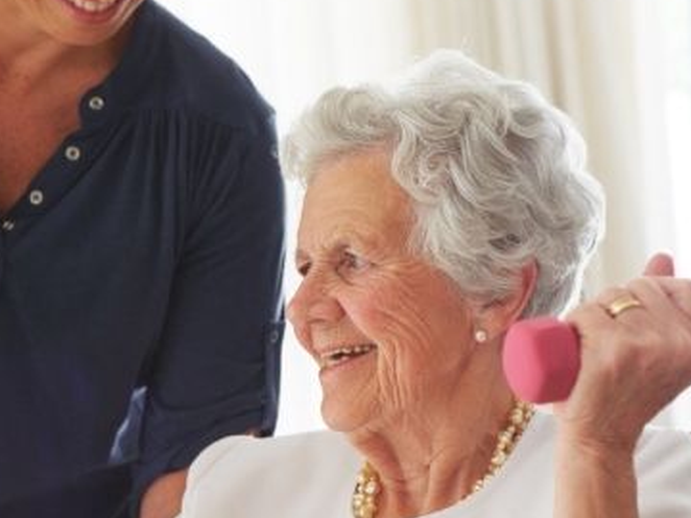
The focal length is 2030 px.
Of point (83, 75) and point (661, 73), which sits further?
point (661, 73)

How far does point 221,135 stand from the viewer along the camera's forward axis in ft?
6.60

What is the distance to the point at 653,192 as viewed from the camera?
4.05 m

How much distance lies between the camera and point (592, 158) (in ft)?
13.0

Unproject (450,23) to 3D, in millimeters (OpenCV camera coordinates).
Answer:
(193, -433, 3753)

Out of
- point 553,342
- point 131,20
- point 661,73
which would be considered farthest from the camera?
point 661,73

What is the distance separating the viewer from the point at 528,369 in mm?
1369

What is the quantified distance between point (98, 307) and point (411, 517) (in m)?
0.40

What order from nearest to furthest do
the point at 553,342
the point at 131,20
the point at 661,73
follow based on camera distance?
the point at 553,342 → the point at 131,20 → the point at 661,73

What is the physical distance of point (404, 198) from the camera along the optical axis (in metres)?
1.73

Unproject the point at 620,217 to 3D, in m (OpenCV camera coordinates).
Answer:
(0.54, -0.08, 3.99)

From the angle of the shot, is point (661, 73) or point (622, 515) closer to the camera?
point (622, 515)

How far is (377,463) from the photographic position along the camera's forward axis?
174 centimetres

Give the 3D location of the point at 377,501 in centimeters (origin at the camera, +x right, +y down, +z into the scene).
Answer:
(3, 21, 176)

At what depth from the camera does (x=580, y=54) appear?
13.1 ft

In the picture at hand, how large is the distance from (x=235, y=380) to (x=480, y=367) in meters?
0.36

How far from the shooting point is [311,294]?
1.73 m

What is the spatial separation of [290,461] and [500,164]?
0.34 metres

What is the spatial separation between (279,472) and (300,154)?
29 cm

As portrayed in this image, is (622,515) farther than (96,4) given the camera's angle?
No

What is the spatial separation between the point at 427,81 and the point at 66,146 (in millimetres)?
383

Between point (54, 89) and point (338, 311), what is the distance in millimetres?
435

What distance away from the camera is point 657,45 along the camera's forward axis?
4.10m
